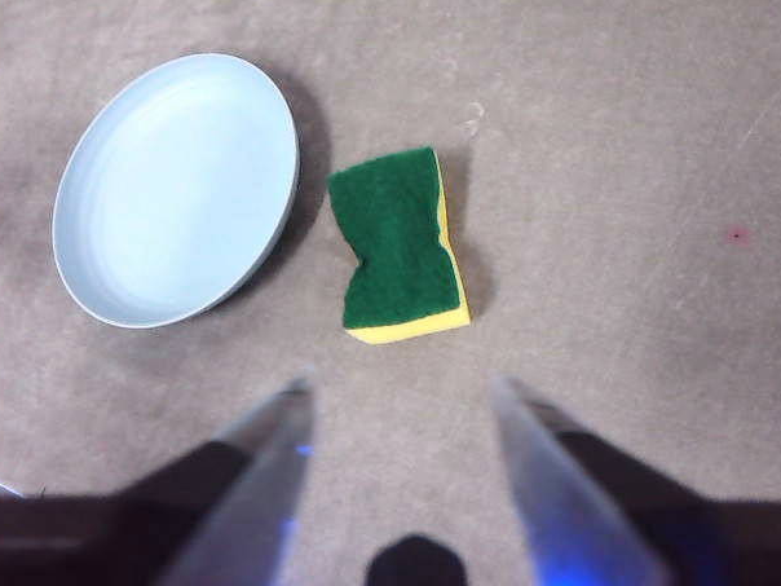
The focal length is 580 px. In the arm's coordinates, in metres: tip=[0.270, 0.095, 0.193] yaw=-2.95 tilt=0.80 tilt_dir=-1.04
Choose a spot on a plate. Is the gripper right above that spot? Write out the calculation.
Plate: at (177, 188)
Spot straight below the gripper: (519, 451)
Offset right in the image ≈ -0.234 m
Offset up in the image ≈ 0.186 m
Image right, in the arm's axes = (cos(yaw), sin(yaw)) = (cos(-2.95), sin(-2.95)) = (-0.982, -0.190)
Image up, in the arm's axes = (-sin(yaw), cos(yaw)) = (0.190, -0.982)
Move = offset right * image right + offset up * image up = -0.234 * (-0.982, -0.190) + 0.186 * (0.190, -0.982) = (0.265, -0.138) m
New position = tip + move = (0.270, 0.095) + (0.265, -0.138) = (0.535, -0.043) m
Length of the move = sqrt(0.265^2 + (-0.138)^2) = 0.299 m
Lined up (within 0.02 m)? 0.299 >= 0.02, so no
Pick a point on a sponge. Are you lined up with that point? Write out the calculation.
Sponge: at (404, 294)
Spot straight below the gripper: (519, 451)
Offset right in the image ≈ -0.051 m
Offset up in the image ≈ 0.078 m
Image right, in the arm's axes = (cos(yaw), sin(yaw)) = (cos(-2.95), sin(-2.95)) = (-0.982, -0.190)
Image up, in the arm's axes = (-sin(yaw), cos(yaw)) = (0.190, -0.982)
Move = offset right * image right + offset up * image up = -0.051 * (-0.982, -0.190) + 0.078 * (0.190, -0.982) = (0.065, -0.067) m
New position = tip + move = (0.270, 0.095) + (0.065, -0.067) = (0.335, 0.028) m
Length of the move = sqrt(0.065^2 + (-0.067)^2) = 0.093 m
Lined up (within 0.02 m)? 0.093 >= 0.02, so no
